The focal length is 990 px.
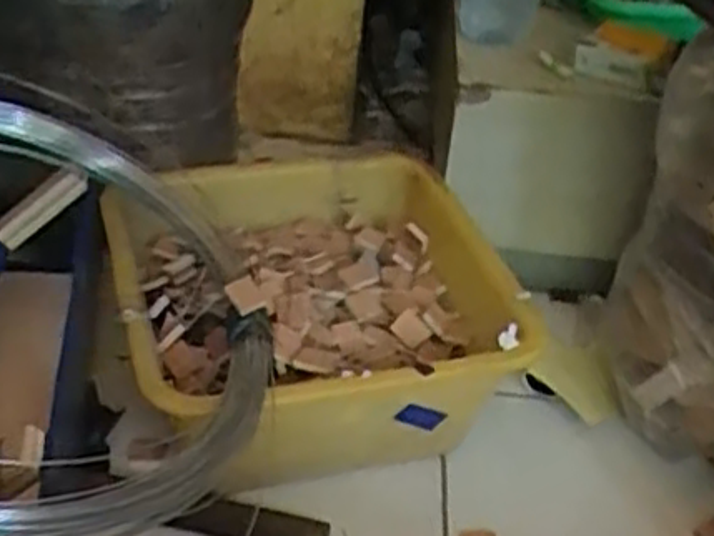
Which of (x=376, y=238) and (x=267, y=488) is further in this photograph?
(x=376, y=238)

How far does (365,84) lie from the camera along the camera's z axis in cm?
127.6

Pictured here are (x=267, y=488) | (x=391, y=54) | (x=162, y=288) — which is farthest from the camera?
(x=391, y=54)

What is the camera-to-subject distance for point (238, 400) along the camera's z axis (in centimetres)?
56.9

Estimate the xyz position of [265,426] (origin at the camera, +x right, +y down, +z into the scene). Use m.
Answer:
(-0.054, 0.094, 0.586)

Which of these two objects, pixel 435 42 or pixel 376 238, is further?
pixel 435 42

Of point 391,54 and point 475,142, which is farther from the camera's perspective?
point 391,54

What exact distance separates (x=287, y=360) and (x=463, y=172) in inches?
10.38

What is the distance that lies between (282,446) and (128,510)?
164mm

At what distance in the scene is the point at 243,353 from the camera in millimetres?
608

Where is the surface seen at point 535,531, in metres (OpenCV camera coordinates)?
(0.121, 0.179, 0.677)

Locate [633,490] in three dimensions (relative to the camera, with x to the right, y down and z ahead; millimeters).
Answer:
(197, 159, 712)

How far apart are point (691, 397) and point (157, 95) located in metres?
0.438

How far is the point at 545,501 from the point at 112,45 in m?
0.446

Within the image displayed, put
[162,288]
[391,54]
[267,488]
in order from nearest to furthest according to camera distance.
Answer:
1. [267,488]
2. [162,288]
3. [391,54]

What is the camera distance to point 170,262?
767mm

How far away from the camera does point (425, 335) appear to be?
708 mm

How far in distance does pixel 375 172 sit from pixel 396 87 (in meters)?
0.419

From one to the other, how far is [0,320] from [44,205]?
0.090m

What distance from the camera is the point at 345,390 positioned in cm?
60.1

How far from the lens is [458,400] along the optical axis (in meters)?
0.664

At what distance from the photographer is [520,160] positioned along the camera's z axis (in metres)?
0.792

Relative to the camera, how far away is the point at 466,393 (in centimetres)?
67.3
